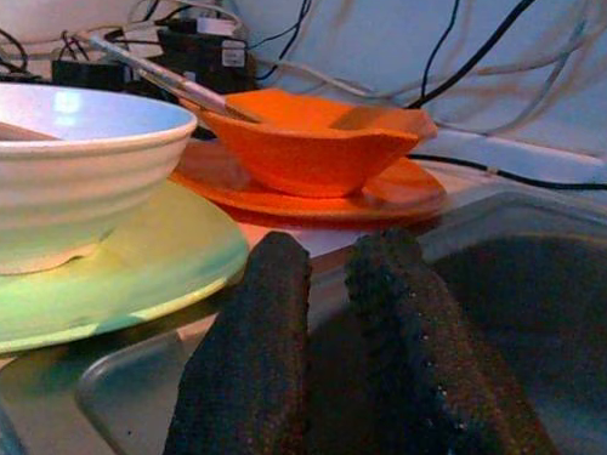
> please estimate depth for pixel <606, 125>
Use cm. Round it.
41
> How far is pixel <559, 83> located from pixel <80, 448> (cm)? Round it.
45
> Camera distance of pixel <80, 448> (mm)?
124
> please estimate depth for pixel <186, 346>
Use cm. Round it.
17
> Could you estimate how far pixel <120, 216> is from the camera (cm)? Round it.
20
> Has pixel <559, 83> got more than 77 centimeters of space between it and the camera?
No.
